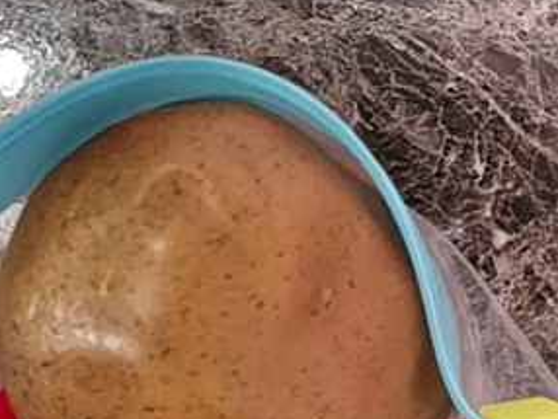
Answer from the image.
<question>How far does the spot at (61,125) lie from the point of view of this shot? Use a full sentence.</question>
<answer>The distance between the lens and the spot at (61,125) is 3.0 inches.</answer>
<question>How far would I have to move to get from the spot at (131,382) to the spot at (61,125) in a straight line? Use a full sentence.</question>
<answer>The spot at (61,125) lies at a distance from the spot at (131,382) of about 1.3 inches.</answer>
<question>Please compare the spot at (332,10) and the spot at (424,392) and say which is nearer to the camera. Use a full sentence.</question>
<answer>Of the spot at (424,392) and the spot at (332,10), the one nearer the lens is the spot at (424,392).</answer>
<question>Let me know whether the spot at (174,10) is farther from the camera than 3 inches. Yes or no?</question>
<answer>yes</answer>
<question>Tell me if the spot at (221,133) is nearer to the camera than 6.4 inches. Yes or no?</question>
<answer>yes</answer>
